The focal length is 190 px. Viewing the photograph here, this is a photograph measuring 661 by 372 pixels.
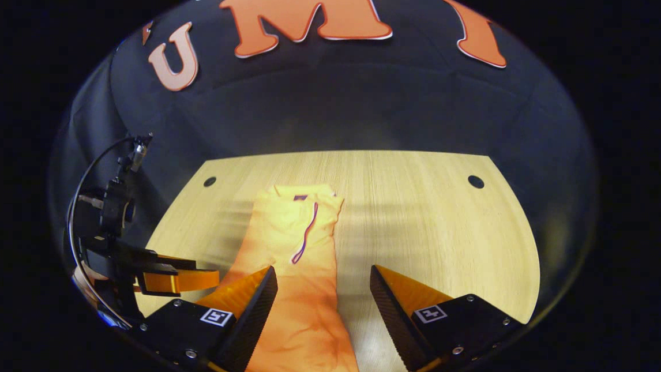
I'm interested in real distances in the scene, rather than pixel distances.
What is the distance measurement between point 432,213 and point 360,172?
227 millimetres

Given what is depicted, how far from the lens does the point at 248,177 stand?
54.8cm

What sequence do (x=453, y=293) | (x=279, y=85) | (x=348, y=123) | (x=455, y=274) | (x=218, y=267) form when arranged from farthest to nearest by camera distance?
(x=348, y=123) > (x=279, y=85) > (x=218, y=267) > (x=455, y=274) > (x=453, y=293)

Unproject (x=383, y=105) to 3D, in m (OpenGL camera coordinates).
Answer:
(0.137, 0.232, -0.419)

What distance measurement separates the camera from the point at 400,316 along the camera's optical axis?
0.068m

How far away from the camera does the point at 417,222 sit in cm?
35.0

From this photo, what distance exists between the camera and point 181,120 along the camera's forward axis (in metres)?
0.510

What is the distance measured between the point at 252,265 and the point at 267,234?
3.14 inches

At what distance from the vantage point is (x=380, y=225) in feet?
1.182

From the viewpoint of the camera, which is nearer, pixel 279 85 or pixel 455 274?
pixel 455 274

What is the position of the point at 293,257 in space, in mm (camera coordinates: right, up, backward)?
(-65, -144, -302)

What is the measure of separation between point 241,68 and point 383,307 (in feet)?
1.878

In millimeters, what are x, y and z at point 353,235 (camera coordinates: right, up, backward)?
(46, -110, -351)

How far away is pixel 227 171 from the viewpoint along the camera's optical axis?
59.6 centimetres

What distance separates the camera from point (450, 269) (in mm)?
255

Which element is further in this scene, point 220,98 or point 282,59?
point 220,98

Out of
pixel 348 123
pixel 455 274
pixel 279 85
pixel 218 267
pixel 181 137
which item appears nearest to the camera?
pixel 455 274

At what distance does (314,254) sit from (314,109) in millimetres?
401

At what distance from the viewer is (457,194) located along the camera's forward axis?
1.264 feet

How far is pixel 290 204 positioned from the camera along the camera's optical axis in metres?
0.408

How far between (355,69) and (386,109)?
14.1cm

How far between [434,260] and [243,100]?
0.642m
